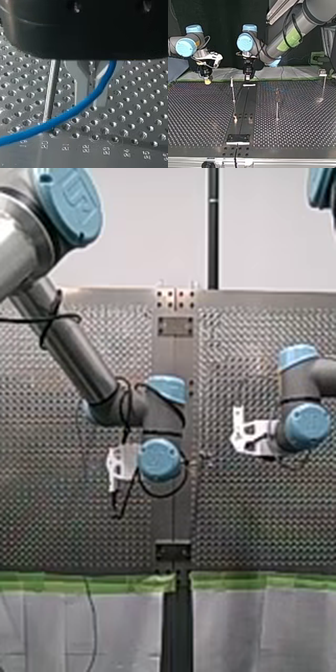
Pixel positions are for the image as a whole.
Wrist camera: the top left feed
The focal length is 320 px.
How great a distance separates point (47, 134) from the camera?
1.012ft

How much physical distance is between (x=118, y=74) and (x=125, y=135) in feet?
0.31

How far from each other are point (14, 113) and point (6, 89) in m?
0.04

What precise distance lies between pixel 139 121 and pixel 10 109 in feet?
0.46

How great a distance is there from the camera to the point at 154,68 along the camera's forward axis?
0.42 m

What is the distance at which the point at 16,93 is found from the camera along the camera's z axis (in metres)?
0.34

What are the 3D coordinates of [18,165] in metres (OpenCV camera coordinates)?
(-0.058, 0.072, 0.277)

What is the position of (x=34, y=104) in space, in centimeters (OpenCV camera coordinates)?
(-5.2, 2.2, 33.4)

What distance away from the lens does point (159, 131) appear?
0.34 m

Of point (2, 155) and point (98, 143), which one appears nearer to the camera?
point (2, 155)

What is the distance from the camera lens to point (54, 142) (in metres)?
0.30

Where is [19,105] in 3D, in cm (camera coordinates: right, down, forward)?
(-6.8, 2.3, 32.8)

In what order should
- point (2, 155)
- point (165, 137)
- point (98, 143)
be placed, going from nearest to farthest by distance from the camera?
point (2, 155)
point (98, 143)
point (165, 137)

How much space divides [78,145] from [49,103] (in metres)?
0.05

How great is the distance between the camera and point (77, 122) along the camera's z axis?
0.33m

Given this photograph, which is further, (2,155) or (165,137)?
(165,137)

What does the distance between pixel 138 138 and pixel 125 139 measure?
14mm

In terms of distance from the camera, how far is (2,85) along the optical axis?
34.9cm

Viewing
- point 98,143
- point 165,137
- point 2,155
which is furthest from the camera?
point 165,137

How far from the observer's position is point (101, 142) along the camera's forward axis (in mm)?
314

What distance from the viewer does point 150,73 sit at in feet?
1.35

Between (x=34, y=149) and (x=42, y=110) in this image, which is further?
(x=42, y=110)

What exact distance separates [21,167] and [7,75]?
4.91 inches
